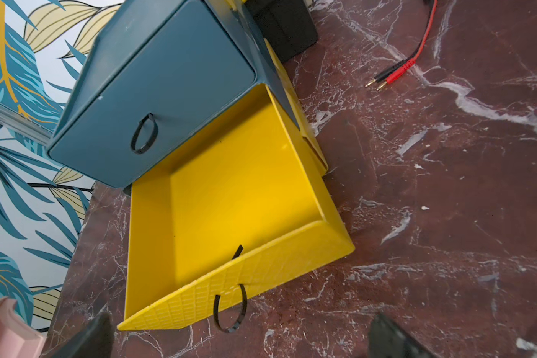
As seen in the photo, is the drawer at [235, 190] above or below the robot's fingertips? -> The drawer at [235, 190] appears above the robot's fingertips in the photo.
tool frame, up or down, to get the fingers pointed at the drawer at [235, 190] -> Move the gripper down.
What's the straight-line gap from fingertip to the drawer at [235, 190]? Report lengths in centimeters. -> The drawer at [235, 190] is 18.6 centimetres away.
